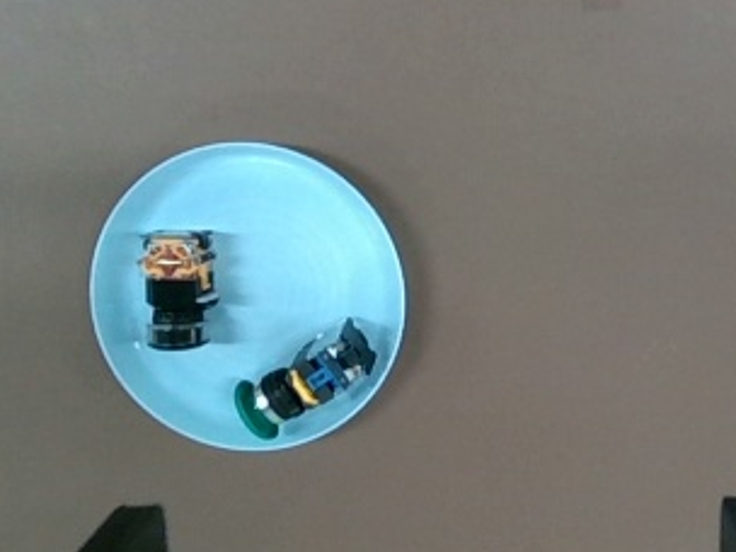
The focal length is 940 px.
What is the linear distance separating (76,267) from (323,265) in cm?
15.1

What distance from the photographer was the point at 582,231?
543mm

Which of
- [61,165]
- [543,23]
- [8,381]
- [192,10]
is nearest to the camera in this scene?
[543,23]

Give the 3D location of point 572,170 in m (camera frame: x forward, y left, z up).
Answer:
(0.535, -0.119, 0.061)

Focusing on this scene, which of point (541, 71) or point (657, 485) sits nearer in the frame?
point (541, 71)

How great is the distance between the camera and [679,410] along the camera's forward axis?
0.558 metres

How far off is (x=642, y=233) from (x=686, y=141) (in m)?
0.060

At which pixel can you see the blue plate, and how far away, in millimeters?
[269,228], 573 millimeters

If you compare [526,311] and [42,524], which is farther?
[42,524]

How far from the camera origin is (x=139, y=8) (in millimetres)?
556

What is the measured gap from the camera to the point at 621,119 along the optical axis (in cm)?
52.3

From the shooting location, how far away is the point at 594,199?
1.762ft

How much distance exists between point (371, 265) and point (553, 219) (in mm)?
111

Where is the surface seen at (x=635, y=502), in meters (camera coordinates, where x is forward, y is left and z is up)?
(0.576, -0.165, -0.139)

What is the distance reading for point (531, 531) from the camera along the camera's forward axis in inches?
23.30

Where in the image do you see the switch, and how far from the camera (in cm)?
[175,284], 56.1 cm

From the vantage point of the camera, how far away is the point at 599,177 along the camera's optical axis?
53.3 cm

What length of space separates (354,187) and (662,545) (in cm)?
29.0

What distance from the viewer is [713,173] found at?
0.521 metres
